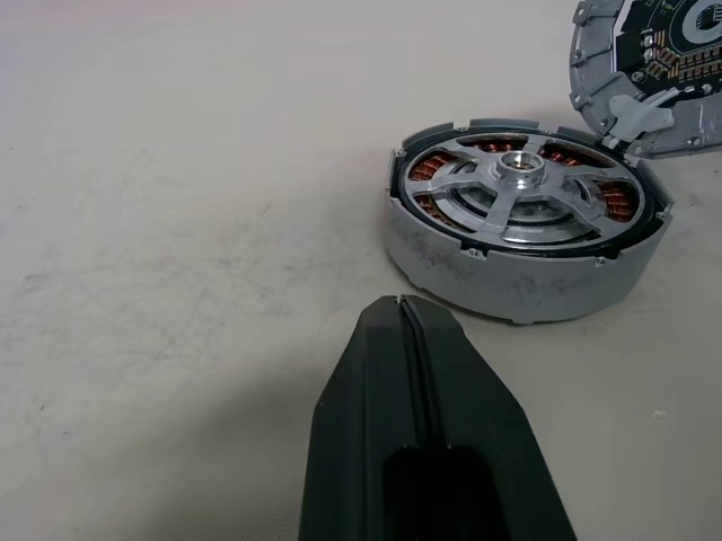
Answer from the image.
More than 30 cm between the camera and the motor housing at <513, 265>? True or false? false
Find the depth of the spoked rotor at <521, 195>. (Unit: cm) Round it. The spoked rotor at <521, 195> sits about 14 cm away.
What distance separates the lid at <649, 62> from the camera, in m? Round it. About 0.15 m from the camera.
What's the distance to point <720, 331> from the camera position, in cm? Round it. I'd say 13 cm.
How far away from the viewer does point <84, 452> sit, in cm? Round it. The camera is 11 cm from point <84, 452>.
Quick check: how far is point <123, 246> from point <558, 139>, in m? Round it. About 0.17 m, straight-line.
